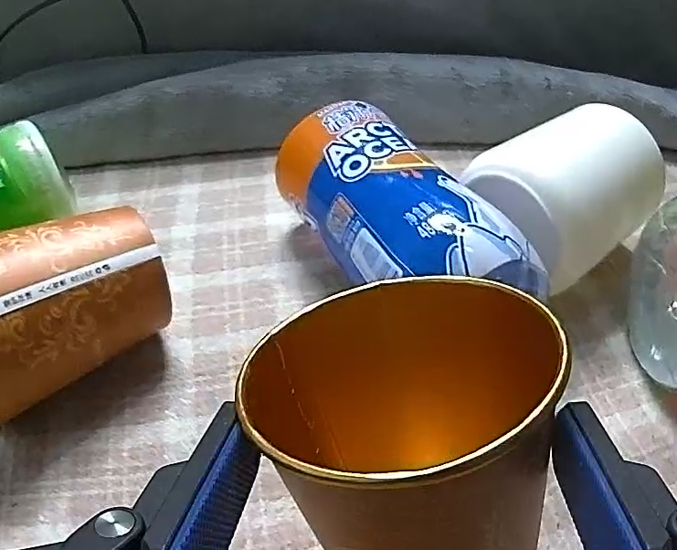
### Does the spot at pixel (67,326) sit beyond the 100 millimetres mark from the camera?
Yes.

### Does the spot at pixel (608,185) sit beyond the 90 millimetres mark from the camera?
Yes.

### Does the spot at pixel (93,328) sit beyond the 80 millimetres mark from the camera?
Yes.

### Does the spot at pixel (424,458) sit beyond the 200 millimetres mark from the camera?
No.

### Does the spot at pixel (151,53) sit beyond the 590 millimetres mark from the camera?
No.

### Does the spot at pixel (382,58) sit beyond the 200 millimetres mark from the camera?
Yes.

